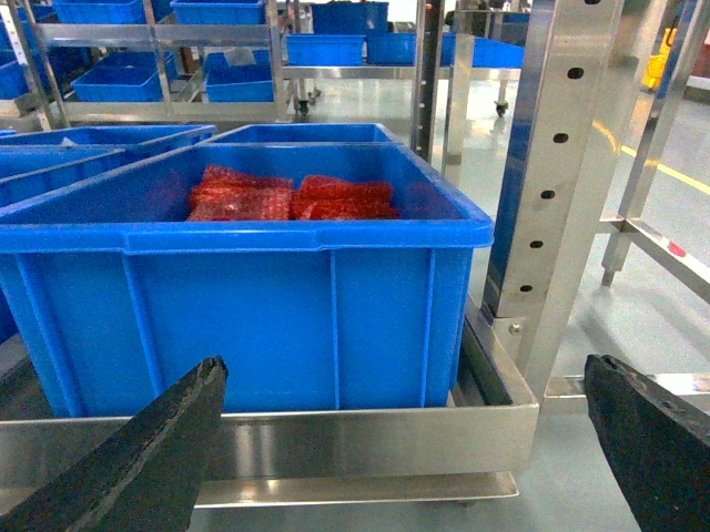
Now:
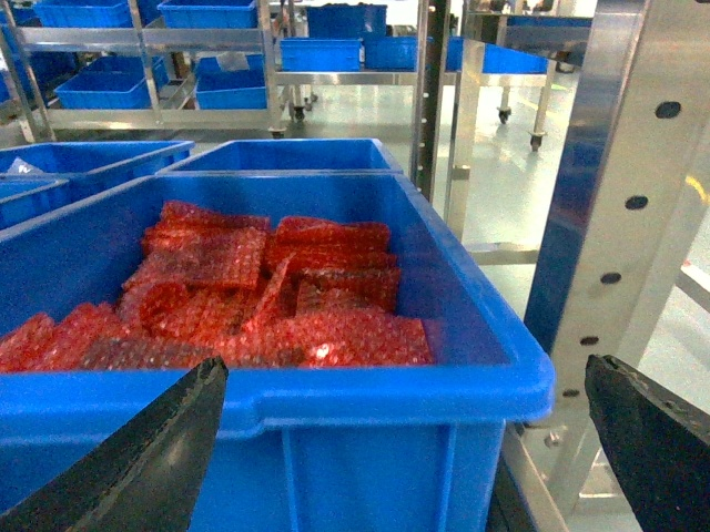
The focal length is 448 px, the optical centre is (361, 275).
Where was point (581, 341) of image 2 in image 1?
[531, 245]
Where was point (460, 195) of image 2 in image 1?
[454, 171]
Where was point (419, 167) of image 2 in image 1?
[418, 147]
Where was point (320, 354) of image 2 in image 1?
hidden
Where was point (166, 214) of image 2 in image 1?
[208, 176]
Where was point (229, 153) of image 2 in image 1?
[247, 135]
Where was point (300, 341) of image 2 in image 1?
hidden
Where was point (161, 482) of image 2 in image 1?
on the gripper
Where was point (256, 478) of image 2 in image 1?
[313, 293]
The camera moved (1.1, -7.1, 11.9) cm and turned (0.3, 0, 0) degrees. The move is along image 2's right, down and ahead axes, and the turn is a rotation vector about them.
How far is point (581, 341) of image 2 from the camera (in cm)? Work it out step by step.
Same point in image 1: (531, 245)
Lens distortion: small
With the camera's turn undone = (531, 245) rotated by (-0.3, 0, 0) degrees = (531, 247)
Parallax in y = 247 − 341 = -94 px
Pixels from centre = 247 − 275 = -28 px
Depth = (focal length × move down − pixels from centre × move ahead) ÷ parallax = (448 × (-7.1) − (-28) × 11.9) ÷ (-94) = (-3180.8 − (-333.2)) ÷ (-94) = -2847.6 ÷ (-94) = 30.3 cm
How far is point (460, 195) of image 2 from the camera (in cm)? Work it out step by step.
Same point in image 1: (454, 171)
Lens distortion: small
With the camera's turn undone = (454, 171) rotated by (-0.3, 0, 0) degrees = (454, 173)
Parallax in y = 173 − 195 = -22 px
Pixels from centre = 173 − 275 = -102 px
Depth = (focal length × move down − pixels from centre × move ahead) ÷ parallax = (448 × (-7.1) − (-102) × 11.9) ÷ (-22) = (-3180.8 − (-1213.8)) ÷ (-22) = -1967 ÷ (-22) = 89.4 cm
